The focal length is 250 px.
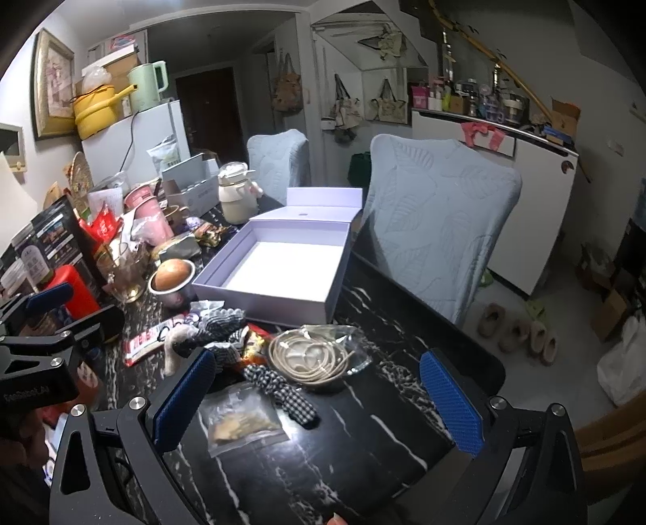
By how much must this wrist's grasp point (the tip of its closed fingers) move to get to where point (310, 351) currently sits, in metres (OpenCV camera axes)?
(-0.011, 0.051, 0.150)

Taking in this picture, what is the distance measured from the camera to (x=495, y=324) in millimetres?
1077

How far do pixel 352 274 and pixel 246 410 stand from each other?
0.290 meters

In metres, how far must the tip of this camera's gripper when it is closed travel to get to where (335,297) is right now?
0.250

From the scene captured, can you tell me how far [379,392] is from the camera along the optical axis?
26.5 cm

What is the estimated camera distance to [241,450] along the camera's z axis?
215 mm

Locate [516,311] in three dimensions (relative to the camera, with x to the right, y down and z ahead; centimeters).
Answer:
(121.7, 21.8, 116.6)

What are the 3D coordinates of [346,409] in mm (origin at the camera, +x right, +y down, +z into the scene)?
(32, 152, 253)

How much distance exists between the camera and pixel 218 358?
0.859 feet

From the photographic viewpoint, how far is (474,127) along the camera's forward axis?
102.5cm

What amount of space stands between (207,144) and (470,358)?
4085 mm

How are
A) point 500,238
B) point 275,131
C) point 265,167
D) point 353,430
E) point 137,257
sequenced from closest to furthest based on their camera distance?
point 353,430
point 137,257
point 265,167
point 500,238
point 275,131

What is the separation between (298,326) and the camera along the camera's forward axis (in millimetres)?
352

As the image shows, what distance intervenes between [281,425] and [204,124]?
13.331 ft

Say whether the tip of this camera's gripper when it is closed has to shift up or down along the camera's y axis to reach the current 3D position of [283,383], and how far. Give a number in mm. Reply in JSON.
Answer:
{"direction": "down", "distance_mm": 81}

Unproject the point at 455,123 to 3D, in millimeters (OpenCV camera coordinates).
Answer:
(844, -938, 1149)

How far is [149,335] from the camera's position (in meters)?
0.341

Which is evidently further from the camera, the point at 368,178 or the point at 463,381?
the point at 368,178

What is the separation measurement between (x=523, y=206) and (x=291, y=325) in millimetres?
1452

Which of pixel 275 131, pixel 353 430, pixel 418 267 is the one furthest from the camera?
pixel 275 131

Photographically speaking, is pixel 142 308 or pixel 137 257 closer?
pixel 142 308

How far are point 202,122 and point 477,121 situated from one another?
11.847 ft

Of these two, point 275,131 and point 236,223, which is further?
point 275,131

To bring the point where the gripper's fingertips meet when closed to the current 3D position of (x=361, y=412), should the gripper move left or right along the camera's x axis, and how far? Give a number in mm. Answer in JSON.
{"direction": "right", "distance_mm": 47}

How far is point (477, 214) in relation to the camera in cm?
46.4

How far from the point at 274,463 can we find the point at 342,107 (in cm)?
228.8

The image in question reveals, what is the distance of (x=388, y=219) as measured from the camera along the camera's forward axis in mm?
663
